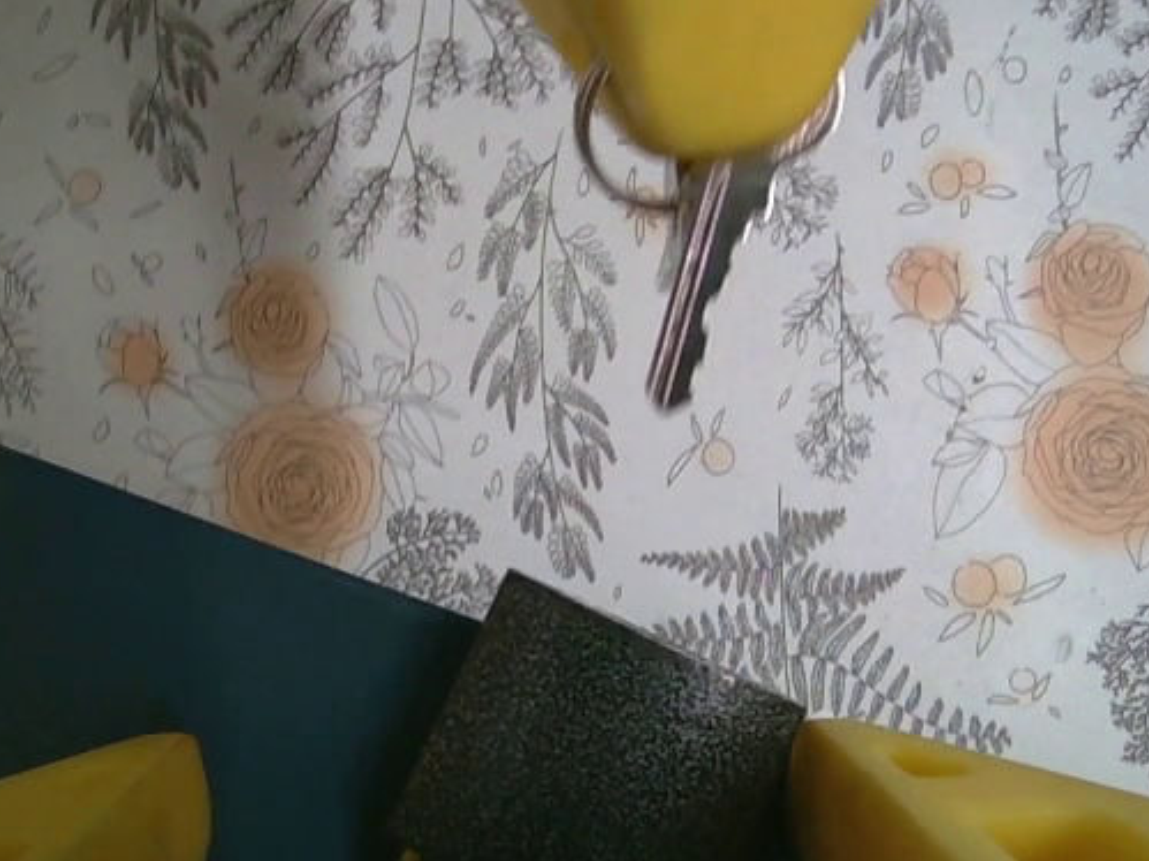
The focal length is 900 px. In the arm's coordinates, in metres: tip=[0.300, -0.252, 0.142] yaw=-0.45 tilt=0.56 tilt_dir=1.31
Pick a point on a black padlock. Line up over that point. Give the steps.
Black padlock: pixel (604, 772)
Going straight down, the gripper lands at: (504, 769)
Offset right in the image ≈ 0.011 m
Offset up in the image ≈ 0.002 m
Image right, in the arm's axes = (cos(yaw), sin(yaw)) = (cos(-0.45), sin(-0.45)) = (0.900, -0.435)
Image up, in the arm's axes = (-sin(yaw), cos(yaw)) = (0.435, 0.900)
Move = offset right × image right + offset up × image up = 0.011 × (0.900, -0.435) + 0.002 × (0.435, 0.900) = (0.011, -0.003) m
Goal = tip + move = (0.300, -0.252) + (0.011, -0.003) = (0.311, -0.255) m
Length of the move = √(0.011² + (-0.003)²) = 0.011 m
Already lined up (within 0.02 m)? 0.011 < 0.02, so yes
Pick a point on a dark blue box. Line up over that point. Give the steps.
Dark blue box: pixel (86, 625)
Going straight down, the gripper lands at: (504, 769)
Offset right in the image ≈ -0.045 m
Offset up in the image ≈ 0.015 m
Image right, in the arm's axes = (cos(yaw), sin(yaw)) = (cos(-0.45), sin(-0.45)) = (0.900, -0.435)
Image up, in the arm's axes = (-sin(yaw), cos(yaw)) = (0.435, 0.900)
Move = offset right × image right + offset up × image up = -0.045 × (0.900, -0.435) + 0.015 × (0.435, 0.900) = (-0.034, 0.033) m
Goal = tip + move = (0.300, -0.252) + (-0.034, 0.033) = (0.266, -0.219) m
Length of the move = √((-0.034)² + 0.033²) = 0.047 m
Already lined up (within 0.02 m)? 0.047 ≥ 0.02, so no
